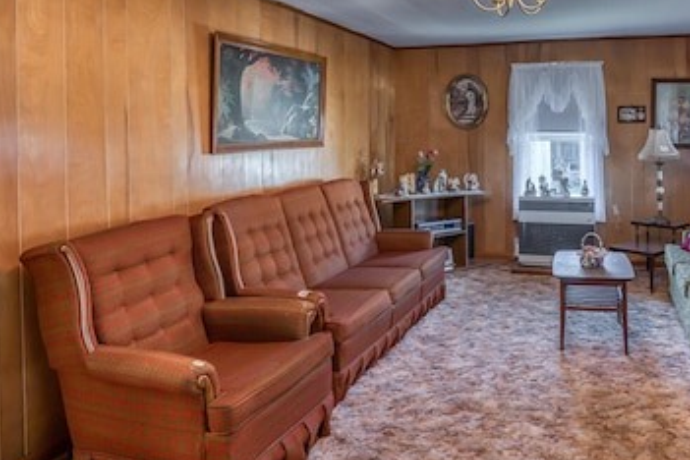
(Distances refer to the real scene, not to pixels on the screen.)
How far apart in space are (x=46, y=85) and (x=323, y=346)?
1.76 metres

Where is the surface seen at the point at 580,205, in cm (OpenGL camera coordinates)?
(255, 27, -649)

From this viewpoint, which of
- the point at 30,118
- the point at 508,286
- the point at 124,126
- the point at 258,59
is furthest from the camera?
the point at 508,286

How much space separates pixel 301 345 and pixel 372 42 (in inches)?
180

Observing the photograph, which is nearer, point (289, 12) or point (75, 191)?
point (75, 191)

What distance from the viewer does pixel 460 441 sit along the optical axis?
300 cm

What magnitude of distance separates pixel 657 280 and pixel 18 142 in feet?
18.6

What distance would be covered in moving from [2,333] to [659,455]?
2.90 m

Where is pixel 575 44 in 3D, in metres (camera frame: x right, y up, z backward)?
(2.59, 2.09, -6.63)

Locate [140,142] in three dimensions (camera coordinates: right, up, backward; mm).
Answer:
(-1106, 487, -3452)

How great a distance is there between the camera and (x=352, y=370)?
3.66m

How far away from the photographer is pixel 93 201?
10.4 feet

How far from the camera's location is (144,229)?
3.11 metres

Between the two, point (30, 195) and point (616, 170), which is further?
point (616, 170)

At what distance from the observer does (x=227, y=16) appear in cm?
416

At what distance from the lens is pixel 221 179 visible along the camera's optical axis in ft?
13.8

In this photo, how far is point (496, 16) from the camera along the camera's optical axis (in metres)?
5.33

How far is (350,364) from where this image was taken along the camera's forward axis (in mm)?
3611

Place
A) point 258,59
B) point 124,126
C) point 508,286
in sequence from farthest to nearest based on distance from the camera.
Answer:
point 508,286, point 258,59, point 124,126

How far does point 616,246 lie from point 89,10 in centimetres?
500

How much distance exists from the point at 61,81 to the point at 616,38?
5.68 meters

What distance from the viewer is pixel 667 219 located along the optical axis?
6.37m

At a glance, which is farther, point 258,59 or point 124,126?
point 258,59
